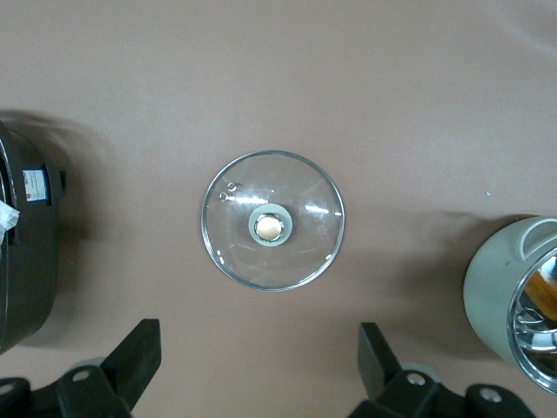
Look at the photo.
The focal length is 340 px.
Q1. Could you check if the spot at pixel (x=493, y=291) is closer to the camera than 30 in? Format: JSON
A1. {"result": true}

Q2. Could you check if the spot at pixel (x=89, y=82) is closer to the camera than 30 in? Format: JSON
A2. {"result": true}

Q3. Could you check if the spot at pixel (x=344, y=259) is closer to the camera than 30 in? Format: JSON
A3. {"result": true}

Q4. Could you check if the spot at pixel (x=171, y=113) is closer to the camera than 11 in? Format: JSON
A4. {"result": false}

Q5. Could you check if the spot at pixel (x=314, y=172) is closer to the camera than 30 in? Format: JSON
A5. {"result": true}

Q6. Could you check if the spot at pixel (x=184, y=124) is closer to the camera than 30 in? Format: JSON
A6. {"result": true}

